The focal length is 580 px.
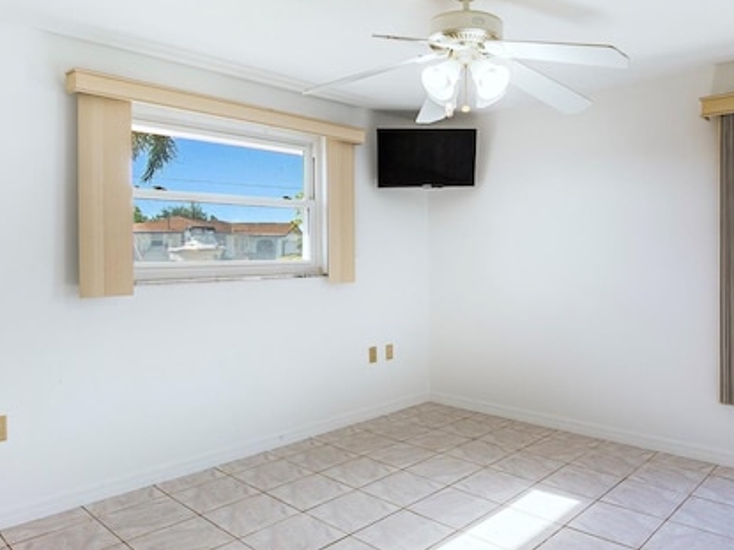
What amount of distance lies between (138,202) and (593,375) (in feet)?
9.22

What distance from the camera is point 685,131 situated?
3042 millimetres

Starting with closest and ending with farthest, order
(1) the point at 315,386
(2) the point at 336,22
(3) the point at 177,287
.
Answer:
(2) the point at 336,22 < (3) the point at 177,287 < (1) the point at 315,386

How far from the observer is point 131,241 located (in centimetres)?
296

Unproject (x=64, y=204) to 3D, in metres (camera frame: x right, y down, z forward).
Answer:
(-1.37, -0.33, 2.87)

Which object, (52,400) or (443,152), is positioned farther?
(443,152)

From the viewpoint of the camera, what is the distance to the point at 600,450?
328 centimetres

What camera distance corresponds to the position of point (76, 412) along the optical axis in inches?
115

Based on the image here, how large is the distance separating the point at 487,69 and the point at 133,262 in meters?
1.97

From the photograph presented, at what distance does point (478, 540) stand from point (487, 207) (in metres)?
2.38

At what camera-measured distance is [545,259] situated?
12.3ft

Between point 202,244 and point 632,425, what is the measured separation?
2.74 metres

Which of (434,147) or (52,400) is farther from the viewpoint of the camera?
(434,147)

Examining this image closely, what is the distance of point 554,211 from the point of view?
3.67m

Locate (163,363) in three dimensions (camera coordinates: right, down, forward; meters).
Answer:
(-1.04, 0.46, 3.19)

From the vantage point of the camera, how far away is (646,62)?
2902 mm

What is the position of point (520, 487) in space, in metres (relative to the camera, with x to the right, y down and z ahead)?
(0.78, 1.06, 2.82)

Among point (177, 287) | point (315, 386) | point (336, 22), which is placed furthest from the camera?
point (315, 386)

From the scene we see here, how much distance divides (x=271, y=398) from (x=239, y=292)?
681 millimetres

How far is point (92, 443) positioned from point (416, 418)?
201 cm

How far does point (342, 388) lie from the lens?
13.1 feet

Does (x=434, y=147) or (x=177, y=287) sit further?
(x=434, y=147)

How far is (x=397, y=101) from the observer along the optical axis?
154 inches
